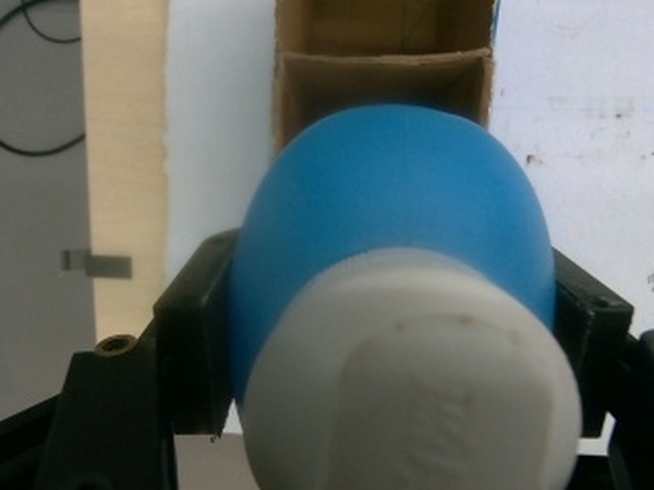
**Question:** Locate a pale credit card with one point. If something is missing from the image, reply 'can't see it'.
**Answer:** can't see it

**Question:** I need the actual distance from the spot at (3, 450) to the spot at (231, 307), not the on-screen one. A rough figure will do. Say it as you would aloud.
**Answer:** four centimetres

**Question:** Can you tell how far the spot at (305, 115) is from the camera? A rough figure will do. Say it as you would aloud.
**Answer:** twenty-eight centimetres

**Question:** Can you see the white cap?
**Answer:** yep

